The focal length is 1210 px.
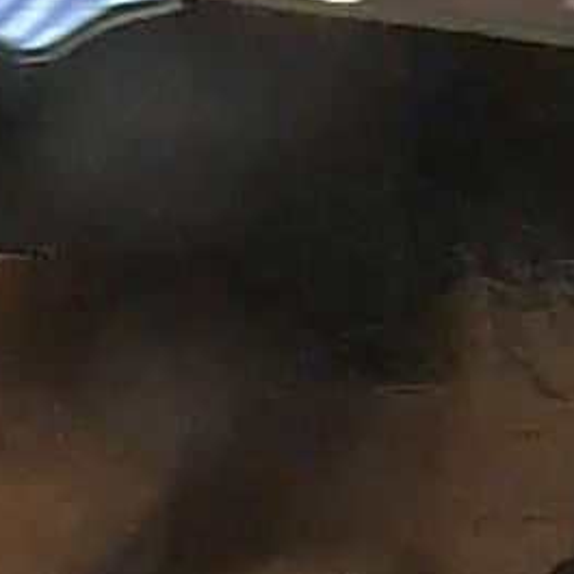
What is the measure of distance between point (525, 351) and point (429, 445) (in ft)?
0.585

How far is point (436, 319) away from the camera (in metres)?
1.622

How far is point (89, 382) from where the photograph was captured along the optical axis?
1180 mm

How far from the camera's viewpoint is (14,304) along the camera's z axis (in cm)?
118.5

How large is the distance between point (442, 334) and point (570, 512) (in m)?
0.275

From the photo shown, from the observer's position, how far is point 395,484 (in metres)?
1.549

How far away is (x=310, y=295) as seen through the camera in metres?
1.662

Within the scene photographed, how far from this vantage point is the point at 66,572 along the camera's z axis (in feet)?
3.453

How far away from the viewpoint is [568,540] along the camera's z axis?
1.490 m

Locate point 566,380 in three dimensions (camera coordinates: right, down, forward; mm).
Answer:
(359, 119, 1588)

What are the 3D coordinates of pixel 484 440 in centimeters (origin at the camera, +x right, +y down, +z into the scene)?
(25.0, 19.5, 156.8)

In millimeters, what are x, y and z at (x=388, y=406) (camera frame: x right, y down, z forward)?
(131, 154, 1588)

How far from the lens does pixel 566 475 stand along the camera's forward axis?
5.011 ft

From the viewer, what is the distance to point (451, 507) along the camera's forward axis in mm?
1527
